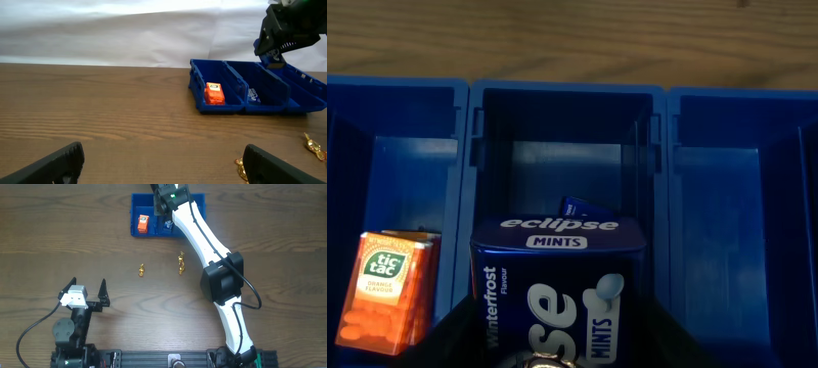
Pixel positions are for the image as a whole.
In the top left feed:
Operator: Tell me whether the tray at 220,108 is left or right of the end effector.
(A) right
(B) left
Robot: A
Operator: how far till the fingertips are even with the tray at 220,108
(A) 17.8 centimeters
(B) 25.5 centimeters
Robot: B
